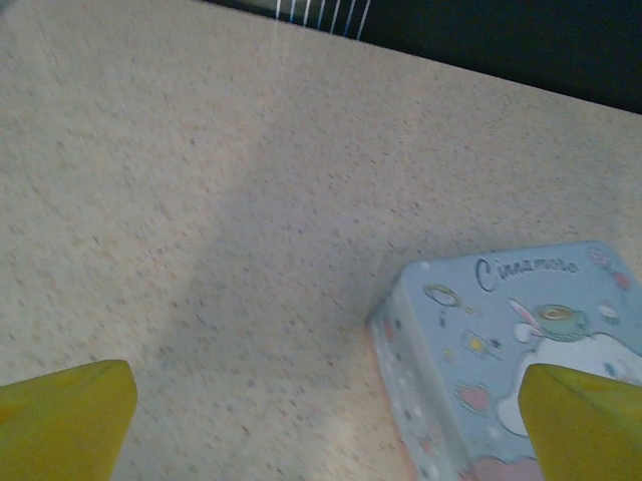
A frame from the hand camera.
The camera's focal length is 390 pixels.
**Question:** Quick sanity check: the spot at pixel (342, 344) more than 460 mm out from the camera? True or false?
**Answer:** False.

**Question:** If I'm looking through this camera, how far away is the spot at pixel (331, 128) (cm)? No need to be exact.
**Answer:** 40 cm.

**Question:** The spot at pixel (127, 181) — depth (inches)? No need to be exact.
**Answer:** 12 in.

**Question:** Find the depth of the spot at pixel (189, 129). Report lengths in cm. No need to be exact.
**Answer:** 36 cm.

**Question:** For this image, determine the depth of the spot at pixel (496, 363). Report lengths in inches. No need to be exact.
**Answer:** 8 in.

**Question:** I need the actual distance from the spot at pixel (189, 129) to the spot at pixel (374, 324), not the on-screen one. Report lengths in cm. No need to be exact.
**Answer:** 24 cm.

